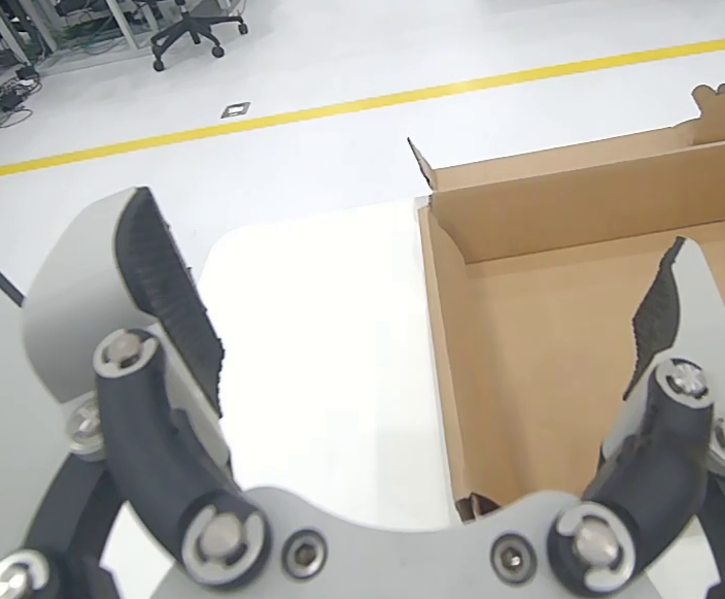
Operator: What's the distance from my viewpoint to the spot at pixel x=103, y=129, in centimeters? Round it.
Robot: 246
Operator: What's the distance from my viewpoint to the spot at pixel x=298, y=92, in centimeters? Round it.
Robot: 226
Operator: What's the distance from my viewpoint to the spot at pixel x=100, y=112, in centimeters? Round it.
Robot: 261
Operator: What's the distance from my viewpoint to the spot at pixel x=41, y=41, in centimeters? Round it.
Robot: 353
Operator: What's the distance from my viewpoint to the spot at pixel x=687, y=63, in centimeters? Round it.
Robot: 172
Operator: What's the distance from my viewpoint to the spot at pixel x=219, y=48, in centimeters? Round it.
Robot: 277
